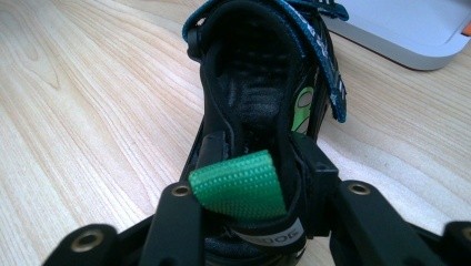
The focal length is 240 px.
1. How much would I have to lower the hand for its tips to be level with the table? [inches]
1.7in
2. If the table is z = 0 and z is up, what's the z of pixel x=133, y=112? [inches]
0.0in
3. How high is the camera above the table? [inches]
5.8in
